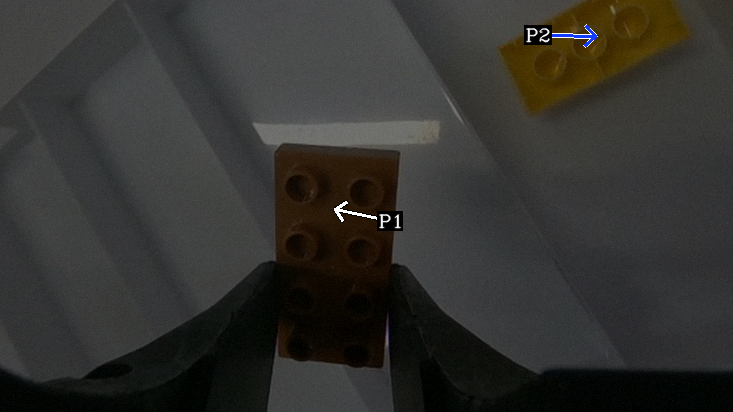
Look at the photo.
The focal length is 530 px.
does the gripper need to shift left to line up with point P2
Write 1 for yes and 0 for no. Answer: 0
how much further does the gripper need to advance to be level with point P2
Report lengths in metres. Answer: 0.099 m.
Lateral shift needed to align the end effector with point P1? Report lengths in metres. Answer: Close to 0.001 m right.
